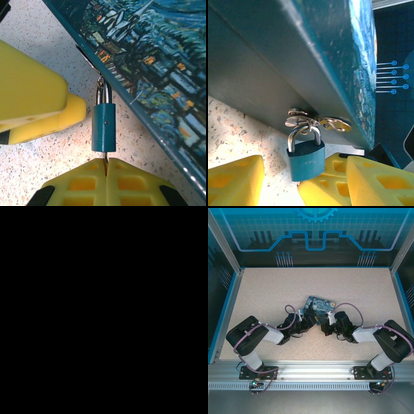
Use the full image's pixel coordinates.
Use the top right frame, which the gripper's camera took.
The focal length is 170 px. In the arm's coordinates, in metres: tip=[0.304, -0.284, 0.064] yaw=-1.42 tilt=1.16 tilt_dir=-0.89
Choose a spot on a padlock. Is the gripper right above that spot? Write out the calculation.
Padlock: pixel (306, 159)
Spot straight below the gripper: (290, 161)
Error right in the image ≈ 0.008 m
Error up in the image ≈ 0.000 m
Image right, in the arm's axes = (cos(yaw), sin(yaw)) = (cos(-1.42), sin(-1.42)) = (0.150, -0.989)
Image up, in the arm's axes = (-sin(yaw), cos(yaw)) = (0.989, 0.150)
Move = error right · image right + error up · image up = 0.008 · (0.150, -0.989) + 0.000 · (0.989, 0.150) = (0.001, -0.008) m
New position = tip + move = (0.304, -0.284) + (0.001, -0.008) = (0.305, -0.292) m
Length of the move = √(0.001² + (-0.008)²) = 0.008 m
Lined up (within 0.02 m)? 0.008 < 0.02, so yes
